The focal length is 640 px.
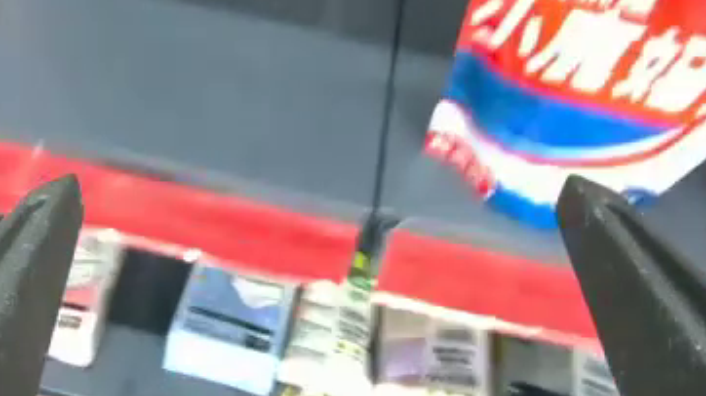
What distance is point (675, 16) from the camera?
0.273m

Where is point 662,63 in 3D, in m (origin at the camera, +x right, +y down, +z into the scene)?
(0.124, -0.055, 0.286)

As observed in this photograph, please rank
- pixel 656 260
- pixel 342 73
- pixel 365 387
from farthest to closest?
pixel 365 387
pixel 342 73
pixel 656 260

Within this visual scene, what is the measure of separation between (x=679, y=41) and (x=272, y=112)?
193 millimetres

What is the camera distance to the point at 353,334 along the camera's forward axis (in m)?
0.698

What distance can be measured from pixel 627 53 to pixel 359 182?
0.133 meters

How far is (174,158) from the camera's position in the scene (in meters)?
0.322

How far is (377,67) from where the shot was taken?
40.8cm

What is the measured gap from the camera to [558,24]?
0.280m

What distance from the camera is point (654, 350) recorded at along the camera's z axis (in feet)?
0.343

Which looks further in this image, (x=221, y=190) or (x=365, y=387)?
(x=365, y=387)

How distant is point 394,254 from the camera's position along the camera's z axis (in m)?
0.329

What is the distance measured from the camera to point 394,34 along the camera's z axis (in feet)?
1.419

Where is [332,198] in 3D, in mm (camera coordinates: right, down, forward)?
(-12, 0, 330)

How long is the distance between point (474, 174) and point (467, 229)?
0.033 meters

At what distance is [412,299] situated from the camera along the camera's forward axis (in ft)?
1.120

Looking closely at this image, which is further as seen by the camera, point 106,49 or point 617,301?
point 106,49

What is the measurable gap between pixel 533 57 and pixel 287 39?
16.6 cm

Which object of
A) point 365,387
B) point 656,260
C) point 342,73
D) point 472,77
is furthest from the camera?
point 365,387

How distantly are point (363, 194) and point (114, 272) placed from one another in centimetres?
45.0

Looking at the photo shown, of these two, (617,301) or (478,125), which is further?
(478,125)

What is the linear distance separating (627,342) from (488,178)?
0.234m

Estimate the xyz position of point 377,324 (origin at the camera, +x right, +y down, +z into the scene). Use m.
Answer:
(0.024, 0.141, 0.729)
